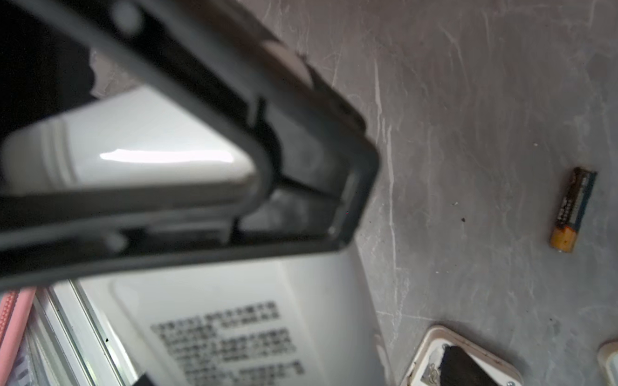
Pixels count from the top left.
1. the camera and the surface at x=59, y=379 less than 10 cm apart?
No.
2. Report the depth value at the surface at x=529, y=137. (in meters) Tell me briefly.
The depth of the surface at x=529, y=137 is 0.176 m.
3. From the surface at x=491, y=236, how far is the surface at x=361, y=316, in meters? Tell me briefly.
The estimated distance from the surface at x=361, y=316 to the surface at x=491, y=236 is 0.156 m.
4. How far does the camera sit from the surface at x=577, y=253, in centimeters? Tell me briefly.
The surface at x=577, y=253 sits 17.2 cm from the camera.
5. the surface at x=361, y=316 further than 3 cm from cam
Yes.
